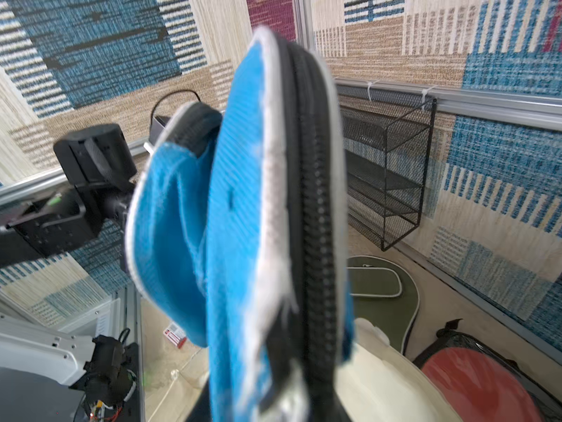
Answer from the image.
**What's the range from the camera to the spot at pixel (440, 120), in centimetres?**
Close to 48.7 cm.

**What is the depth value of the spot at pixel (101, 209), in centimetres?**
I'd estimate 30.3 cm.

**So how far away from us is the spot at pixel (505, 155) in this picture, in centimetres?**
42.6 cm from the camera.

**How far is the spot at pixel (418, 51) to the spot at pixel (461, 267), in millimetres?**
Close to 452 mm.

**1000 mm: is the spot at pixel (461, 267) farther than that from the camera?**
No

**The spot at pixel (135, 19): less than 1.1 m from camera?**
Yes

